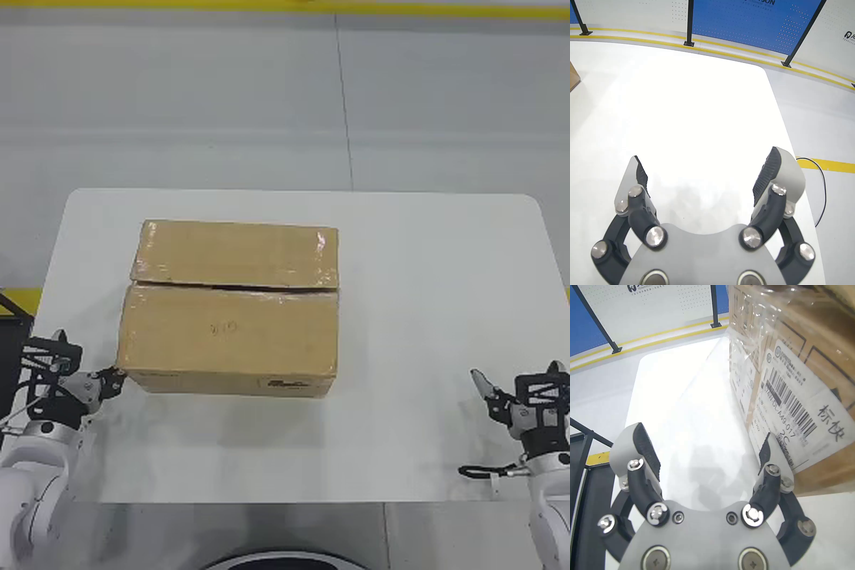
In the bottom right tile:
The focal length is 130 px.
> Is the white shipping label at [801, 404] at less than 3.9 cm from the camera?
no
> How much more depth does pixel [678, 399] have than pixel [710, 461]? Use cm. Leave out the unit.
7.4
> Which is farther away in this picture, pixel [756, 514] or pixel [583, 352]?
pixel [583, 352]
